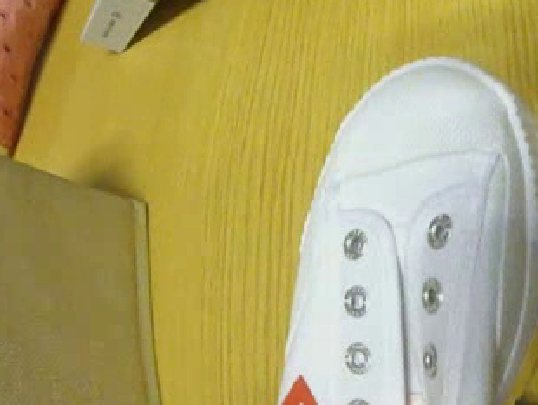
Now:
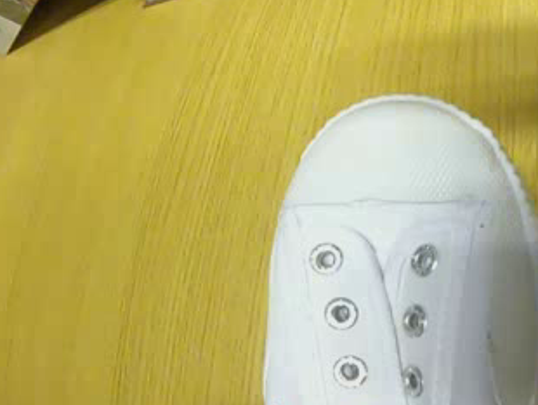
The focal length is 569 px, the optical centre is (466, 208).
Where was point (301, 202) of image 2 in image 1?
out of view
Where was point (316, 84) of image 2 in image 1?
out of view
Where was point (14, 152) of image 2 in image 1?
[197, 151]
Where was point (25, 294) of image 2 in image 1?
hidden
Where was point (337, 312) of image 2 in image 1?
out of view
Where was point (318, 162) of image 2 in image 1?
out of view
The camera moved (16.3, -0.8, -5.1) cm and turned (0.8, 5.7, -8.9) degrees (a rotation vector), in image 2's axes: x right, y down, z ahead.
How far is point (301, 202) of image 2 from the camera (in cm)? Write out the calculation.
In image 1: out of view, so can't triangulate
Depth ≈ 17.0 cm
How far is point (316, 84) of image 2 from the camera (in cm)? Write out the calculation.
In image 1: out of view, so can't triangulate
Depth ≈ 24.7 cm
